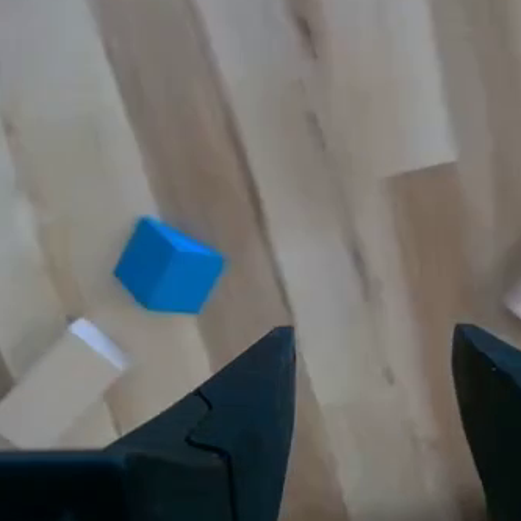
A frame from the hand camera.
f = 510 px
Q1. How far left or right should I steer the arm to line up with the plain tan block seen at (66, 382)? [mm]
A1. left: 134

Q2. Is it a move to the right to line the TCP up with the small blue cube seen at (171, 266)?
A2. no

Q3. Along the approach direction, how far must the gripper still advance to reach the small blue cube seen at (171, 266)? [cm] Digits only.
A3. 9.9

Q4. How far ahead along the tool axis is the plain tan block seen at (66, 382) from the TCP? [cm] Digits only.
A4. 10.4

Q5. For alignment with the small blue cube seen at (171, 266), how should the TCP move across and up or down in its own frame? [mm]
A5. left: 76, then down: 20

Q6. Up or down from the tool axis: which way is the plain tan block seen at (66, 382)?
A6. down

